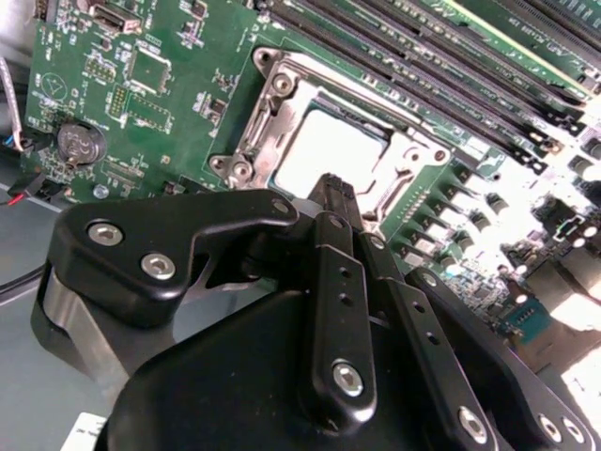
Question: How far away does pixel (237,234) sit from the point where this was shot in centimetres?
Answer: 10.1

Question: What's the distance from my viewpoint to pixel (412,379) in centimetres?
Answer: 7.8

Question: How far does pixel (179,371) lie from the point of view of this shot in centimetres?
Answer: 6.0

